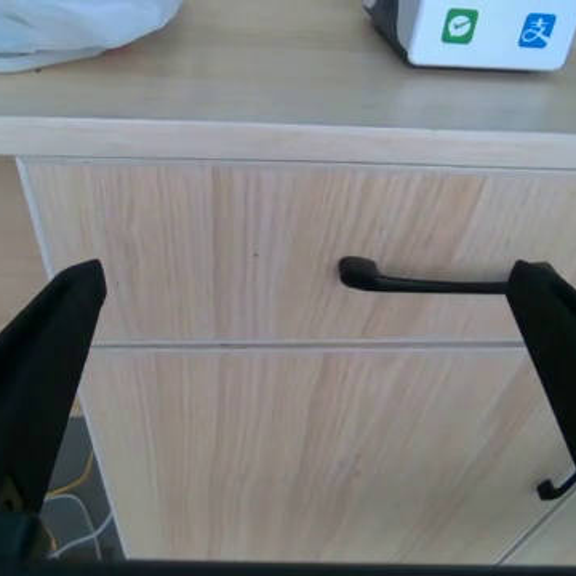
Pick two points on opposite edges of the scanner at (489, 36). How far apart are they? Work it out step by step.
Actual size ≈ 10.4 cm
Endpoints: (383, 36), (573, 36)
Apparent size = 573 − 383 = 190 px
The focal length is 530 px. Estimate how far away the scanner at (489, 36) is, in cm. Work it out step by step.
Distance = focal length × actual size ÷ apparent size = 530 × 10.4 ÷ 190 = 29.0 cm
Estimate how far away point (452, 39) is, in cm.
28.5
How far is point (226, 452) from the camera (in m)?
0.418
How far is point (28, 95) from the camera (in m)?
0.238
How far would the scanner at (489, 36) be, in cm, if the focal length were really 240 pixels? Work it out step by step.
Distance = focal length × actual size ÷ apparent size = 240 × 10.4 ÷ 190 = 13.1 cm
